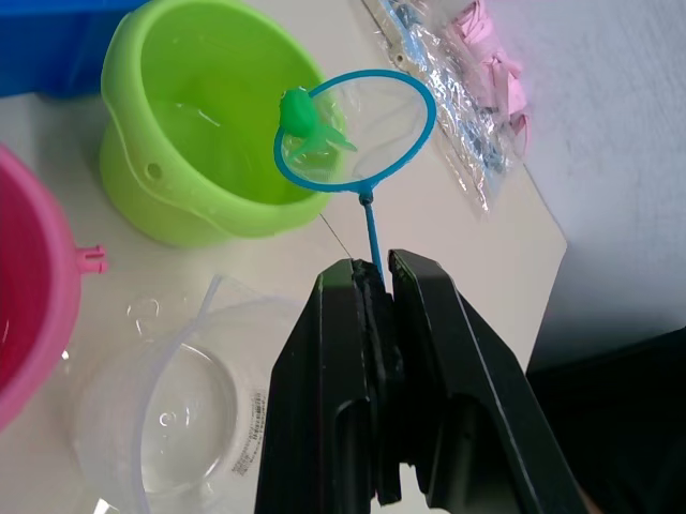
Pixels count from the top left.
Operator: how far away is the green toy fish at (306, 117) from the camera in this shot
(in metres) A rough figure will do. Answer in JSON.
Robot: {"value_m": 0.19}
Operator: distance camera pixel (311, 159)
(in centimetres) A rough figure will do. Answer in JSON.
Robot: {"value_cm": 19}
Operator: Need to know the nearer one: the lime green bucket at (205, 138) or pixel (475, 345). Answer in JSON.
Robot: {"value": "pixel (475, 345)"}
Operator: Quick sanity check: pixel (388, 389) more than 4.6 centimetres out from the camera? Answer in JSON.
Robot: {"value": true}
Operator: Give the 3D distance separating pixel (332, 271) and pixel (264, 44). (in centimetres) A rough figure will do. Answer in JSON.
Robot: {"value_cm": 17}
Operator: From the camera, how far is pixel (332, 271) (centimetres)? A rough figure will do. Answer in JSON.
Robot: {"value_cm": 8}
